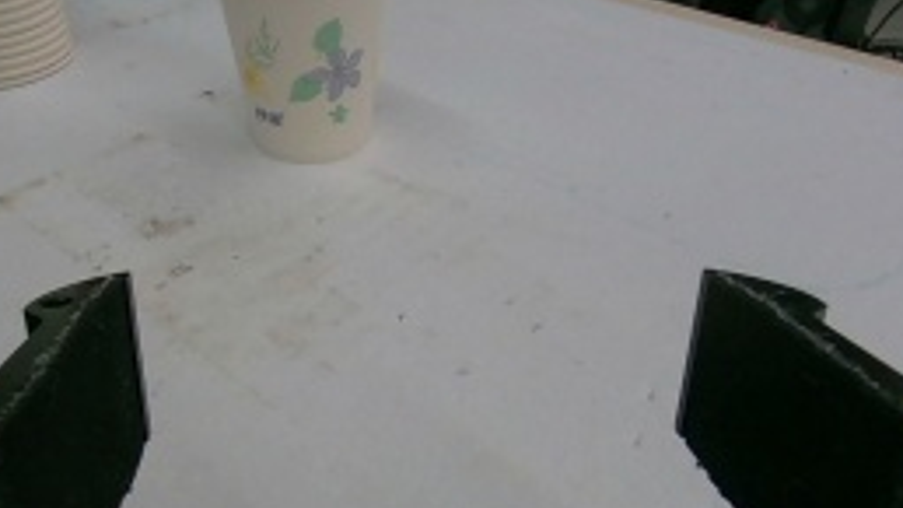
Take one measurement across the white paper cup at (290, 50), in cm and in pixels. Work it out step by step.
Actual size ~ 5.7 cm
Endpoints: (236, 50), (379, 50)
Size in the image = 379 - 236 = 143 px
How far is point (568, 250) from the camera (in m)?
0.28
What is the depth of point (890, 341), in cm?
23.9
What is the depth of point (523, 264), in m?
0.27
